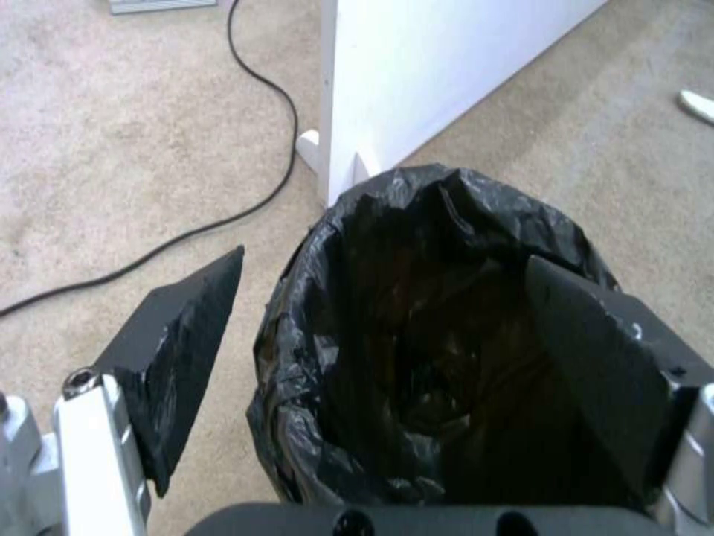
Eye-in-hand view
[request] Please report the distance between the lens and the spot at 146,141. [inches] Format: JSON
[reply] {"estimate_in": 27.2}
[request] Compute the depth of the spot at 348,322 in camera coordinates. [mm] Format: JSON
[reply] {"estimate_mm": 320}
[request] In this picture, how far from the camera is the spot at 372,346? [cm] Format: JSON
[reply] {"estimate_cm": 40.1}
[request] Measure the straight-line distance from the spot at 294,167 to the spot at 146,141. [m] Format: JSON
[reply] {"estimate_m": 0.285}
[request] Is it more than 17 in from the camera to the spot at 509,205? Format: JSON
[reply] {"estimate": false}
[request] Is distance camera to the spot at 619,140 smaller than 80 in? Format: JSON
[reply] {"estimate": true}
